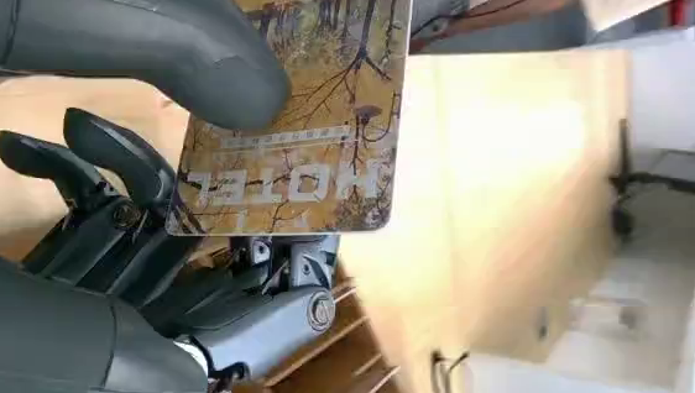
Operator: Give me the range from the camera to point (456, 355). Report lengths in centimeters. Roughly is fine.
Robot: 75 centimeters.
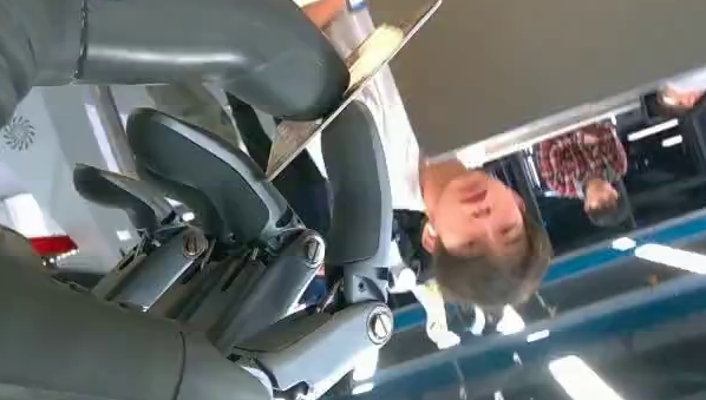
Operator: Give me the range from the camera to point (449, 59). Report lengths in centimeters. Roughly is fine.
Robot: 41 centimeters.
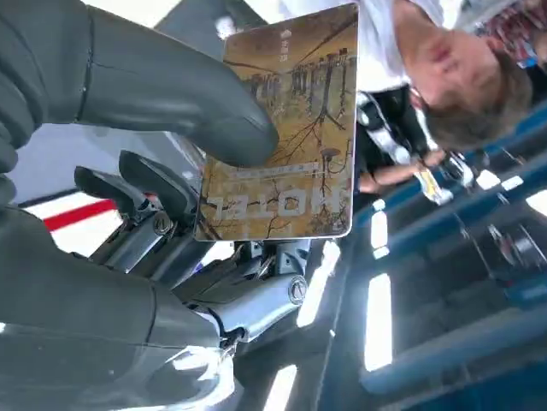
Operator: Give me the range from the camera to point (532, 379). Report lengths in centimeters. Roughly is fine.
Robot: 194 centimeters.
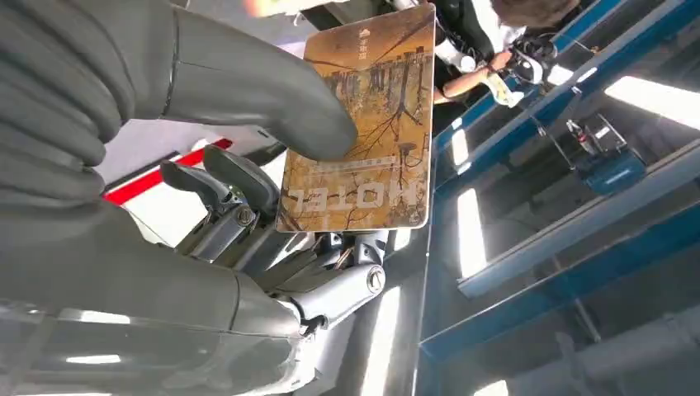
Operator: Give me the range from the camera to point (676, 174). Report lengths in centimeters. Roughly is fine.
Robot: 191 centimeters.
